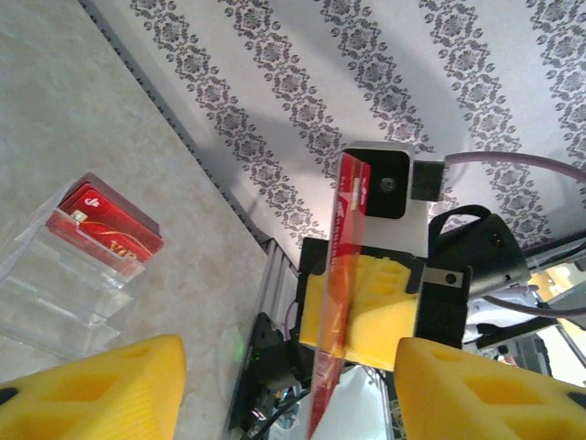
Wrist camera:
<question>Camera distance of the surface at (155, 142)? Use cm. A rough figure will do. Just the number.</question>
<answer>57</answer>
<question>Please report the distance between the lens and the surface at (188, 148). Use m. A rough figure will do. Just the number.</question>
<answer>0.69</answer>
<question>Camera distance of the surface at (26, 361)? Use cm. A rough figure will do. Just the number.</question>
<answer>28</answer>
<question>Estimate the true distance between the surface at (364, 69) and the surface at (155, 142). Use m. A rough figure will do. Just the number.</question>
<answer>0.37</answer>
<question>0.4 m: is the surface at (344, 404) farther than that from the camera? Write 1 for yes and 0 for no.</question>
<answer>1</answer>
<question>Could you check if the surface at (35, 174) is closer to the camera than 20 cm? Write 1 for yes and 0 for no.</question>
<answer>0</answer>
